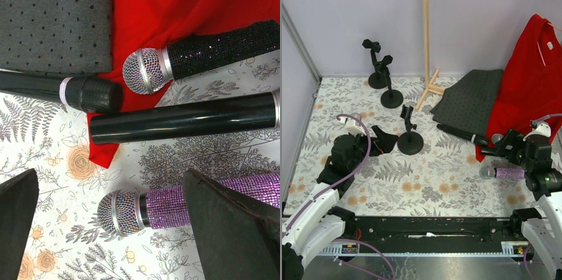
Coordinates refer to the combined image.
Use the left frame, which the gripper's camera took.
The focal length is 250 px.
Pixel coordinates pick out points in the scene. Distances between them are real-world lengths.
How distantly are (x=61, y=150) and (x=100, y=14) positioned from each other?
180 millimetres

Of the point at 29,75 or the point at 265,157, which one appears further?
the point at 29,75

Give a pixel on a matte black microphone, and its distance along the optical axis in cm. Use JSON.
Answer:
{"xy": [50, 89], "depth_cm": 30.8}

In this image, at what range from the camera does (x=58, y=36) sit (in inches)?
13.28

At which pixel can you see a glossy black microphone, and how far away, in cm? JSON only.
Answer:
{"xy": [188, 119], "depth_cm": 26.1}

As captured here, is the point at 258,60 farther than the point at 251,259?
Yes

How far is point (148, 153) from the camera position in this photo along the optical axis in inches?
12.03

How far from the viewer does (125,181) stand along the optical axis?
0.309 meters

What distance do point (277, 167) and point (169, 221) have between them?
0.123 metres

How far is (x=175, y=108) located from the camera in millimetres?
267

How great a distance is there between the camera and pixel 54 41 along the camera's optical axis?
0.340m

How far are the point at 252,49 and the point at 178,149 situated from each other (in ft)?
0.410

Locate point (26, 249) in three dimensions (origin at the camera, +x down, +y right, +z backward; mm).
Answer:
(152, -158, -332)

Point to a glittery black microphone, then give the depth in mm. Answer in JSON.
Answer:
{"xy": [223, 49], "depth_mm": 258}

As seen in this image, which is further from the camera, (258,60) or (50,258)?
(50,258)

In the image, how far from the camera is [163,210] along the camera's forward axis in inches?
9.85

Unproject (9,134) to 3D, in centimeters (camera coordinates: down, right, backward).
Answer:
(-0.8, -19.7, -36.2)

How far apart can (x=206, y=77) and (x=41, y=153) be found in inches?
9.31

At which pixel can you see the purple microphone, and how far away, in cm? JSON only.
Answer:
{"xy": [166, 206], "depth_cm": 25.0}

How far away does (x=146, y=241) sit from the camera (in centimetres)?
29.3

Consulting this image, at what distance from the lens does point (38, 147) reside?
34.6cm
